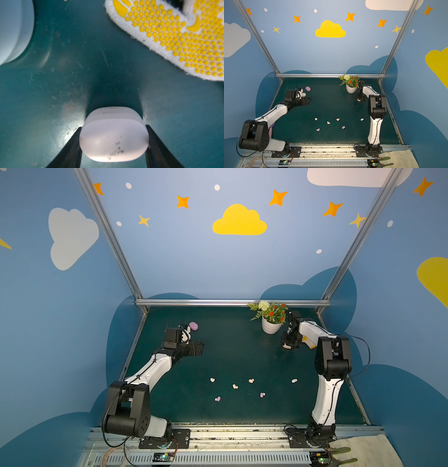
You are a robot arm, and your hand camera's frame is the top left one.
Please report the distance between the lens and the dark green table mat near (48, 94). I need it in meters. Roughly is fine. 0.10 m.
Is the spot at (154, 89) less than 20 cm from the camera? Yes.
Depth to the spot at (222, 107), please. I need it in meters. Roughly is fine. 0.10 m.
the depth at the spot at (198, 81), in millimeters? 95 mm.
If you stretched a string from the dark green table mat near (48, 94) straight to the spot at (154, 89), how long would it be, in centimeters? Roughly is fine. 11 cm.
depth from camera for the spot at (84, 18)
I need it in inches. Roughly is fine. 3 in.
